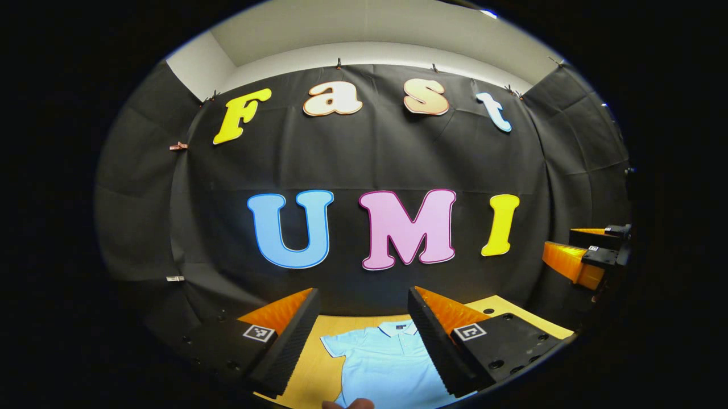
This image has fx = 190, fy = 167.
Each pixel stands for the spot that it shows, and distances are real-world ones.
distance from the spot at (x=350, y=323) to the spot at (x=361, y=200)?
0.596 metres
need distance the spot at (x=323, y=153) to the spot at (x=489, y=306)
1.027 metres
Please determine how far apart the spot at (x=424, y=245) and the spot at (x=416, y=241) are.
0.038 metres
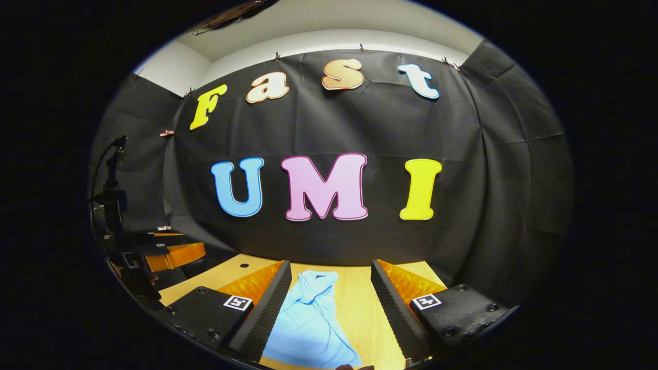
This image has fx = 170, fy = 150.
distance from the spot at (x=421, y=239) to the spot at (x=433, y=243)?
0.079 metres
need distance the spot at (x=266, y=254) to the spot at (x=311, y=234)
0.351 metres
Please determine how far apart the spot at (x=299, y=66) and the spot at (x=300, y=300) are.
1.200 metres
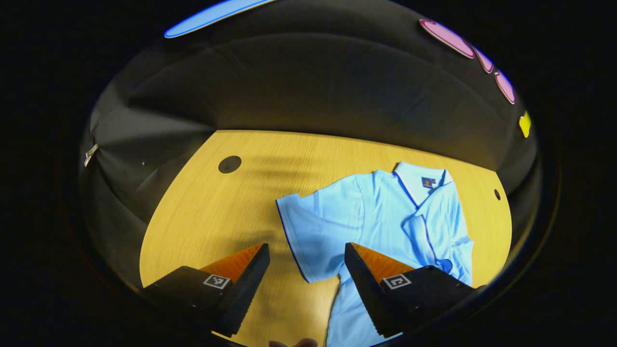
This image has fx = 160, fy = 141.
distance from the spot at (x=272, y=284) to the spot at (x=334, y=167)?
0.250 metres
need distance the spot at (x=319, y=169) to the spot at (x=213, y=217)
0.216 metres
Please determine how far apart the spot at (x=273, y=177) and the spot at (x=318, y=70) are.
0.220 metres
